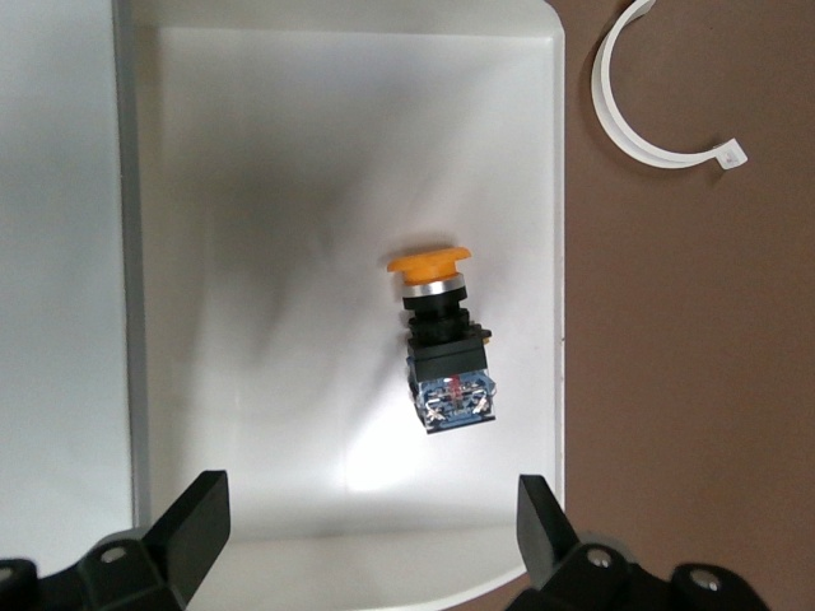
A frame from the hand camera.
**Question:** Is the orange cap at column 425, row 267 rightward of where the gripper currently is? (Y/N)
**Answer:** Y

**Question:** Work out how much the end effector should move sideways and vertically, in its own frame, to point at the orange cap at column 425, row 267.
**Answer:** right 1.8 centimetres, up 7.0 centimetres

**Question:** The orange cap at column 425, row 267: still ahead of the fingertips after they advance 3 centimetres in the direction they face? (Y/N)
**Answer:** Y

